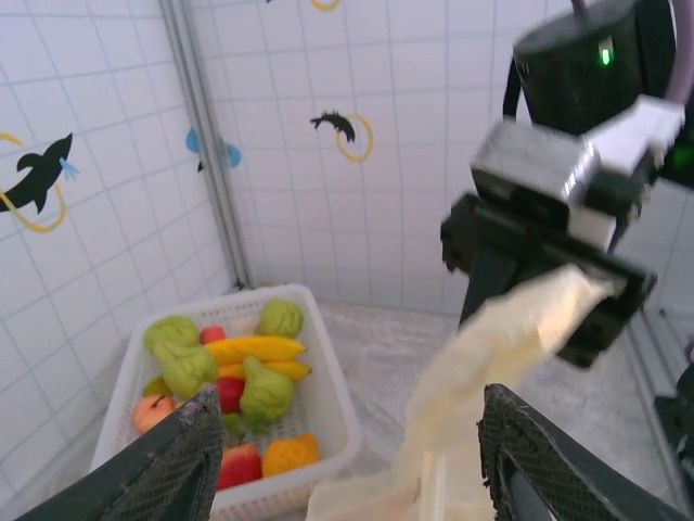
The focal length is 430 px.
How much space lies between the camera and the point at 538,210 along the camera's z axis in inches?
7.23

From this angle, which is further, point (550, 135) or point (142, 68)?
point (142, 68)

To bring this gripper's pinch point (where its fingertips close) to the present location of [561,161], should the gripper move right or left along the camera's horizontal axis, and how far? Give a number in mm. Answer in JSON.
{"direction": "right", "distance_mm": 77}

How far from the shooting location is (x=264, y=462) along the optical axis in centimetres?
46.2

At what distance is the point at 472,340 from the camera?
0.136 m

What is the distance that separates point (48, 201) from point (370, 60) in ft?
1.653

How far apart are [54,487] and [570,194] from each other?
25.79 inches

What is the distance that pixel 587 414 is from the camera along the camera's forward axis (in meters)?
0.541

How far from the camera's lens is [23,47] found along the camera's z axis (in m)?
0.508

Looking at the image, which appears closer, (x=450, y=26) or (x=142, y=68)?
(x=450, y=26)

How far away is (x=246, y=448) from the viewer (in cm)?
48.1

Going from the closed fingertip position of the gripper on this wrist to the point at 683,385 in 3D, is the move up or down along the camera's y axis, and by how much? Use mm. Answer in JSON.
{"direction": "down", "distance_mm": 93}

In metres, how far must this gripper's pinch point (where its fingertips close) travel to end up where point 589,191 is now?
0.120

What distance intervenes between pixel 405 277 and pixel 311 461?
0.454 m

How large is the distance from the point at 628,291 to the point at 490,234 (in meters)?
0.066

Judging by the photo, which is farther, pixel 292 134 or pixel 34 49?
pixel 292 134

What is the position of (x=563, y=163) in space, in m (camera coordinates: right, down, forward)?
(0.079, -0.036, 0.153)

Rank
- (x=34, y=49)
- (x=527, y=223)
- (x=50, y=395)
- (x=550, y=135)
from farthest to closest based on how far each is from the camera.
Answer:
(x=50, y=395), (x=34, y=49), (x=527, y=223), (x=550, y=135)

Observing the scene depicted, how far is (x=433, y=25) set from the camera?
61.7cm

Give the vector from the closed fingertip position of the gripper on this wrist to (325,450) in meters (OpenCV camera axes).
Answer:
(-0.025, 0.191, 0.408)

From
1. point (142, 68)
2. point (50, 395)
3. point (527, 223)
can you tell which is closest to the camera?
point (527, 223)

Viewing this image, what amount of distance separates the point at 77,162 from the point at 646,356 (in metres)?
0.861

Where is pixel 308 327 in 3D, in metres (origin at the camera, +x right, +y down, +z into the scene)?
(-0.054, 0.094, 0.618)

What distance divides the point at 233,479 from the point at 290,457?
68 mm

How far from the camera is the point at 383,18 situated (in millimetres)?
634

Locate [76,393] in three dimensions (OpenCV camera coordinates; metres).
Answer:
(-0.390, 0.189, 0.609)

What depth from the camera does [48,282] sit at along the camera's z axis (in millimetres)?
558
